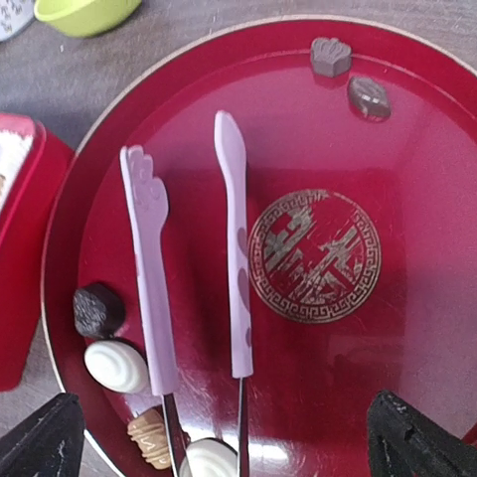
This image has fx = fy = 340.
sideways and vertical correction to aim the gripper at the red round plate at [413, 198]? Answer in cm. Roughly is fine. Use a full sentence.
Relative to where the gripper currently aims, the red round plate at [413, 198] lies 10 cm right and 4 cm up.
